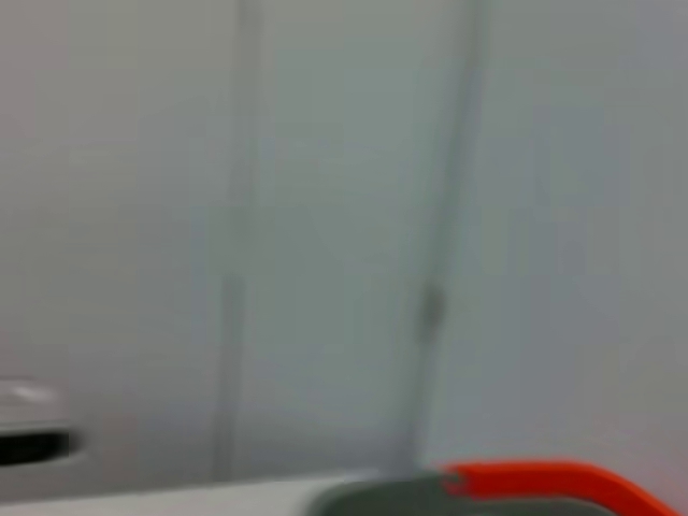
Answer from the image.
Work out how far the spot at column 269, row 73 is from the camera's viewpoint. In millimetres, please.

The depth is 675 millimetres.

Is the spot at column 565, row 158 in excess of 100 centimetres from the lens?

no

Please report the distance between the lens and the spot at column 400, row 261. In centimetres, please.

The depth is 78.2 centimetres.

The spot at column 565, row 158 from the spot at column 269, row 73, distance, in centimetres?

approx 30.9 centimetres

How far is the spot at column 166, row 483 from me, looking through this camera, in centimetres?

The depth is 78.7 centimetres.

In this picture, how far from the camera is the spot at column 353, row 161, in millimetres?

Looks like 729 millimetres.

